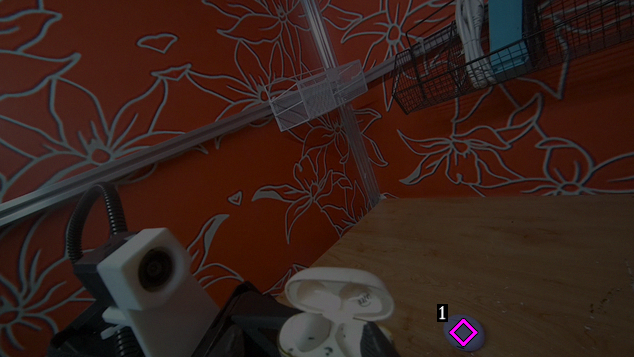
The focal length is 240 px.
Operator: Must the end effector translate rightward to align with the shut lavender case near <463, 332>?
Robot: Yes.
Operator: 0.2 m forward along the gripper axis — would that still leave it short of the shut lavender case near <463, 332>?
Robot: No.
